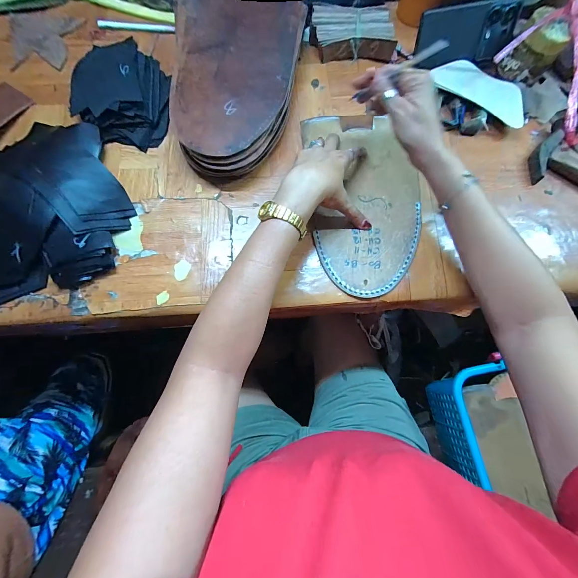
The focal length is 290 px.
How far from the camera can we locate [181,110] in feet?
1.319

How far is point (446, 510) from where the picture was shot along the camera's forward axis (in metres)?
0.209

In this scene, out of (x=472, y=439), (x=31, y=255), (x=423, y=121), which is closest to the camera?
(x=423, y=121)

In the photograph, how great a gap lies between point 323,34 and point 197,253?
1.371ft

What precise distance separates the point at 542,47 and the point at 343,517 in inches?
26.36

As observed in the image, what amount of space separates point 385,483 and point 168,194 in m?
0.433

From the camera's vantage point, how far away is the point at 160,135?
1.510ft

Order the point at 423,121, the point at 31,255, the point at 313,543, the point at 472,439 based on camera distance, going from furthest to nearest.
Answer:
1. the point at 472,439
2. the point at 31,255
3. the point at 423,121
4. the point at 313,543

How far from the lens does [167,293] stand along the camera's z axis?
1.255ft

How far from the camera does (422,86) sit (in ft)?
1.037

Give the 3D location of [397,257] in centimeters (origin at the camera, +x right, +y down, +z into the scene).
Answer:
(14.9, -4.3, 38.7)

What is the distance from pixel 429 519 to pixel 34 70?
2.606 feet

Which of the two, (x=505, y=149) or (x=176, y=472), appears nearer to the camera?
(x=176, y=472)

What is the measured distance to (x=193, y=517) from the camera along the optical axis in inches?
8.07

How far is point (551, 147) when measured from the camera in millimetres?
415

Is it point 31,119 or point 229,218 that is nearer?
point 229,218

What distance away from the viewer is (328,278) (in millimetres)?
386

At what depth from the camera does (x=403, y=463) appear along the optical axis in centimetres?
26.2

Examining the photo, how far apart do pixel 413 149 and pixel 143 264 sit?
14.69 inches

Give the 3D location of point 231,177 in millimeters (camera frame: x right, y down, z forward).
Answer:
(-85, -167, 431)

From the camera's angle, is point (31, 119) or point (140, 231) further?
point (31, 119)

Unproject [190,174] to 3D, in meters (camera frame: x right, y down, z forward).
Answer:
(-0.145, -0.170, 0.430)

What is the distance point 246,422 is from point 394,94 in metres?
0.549
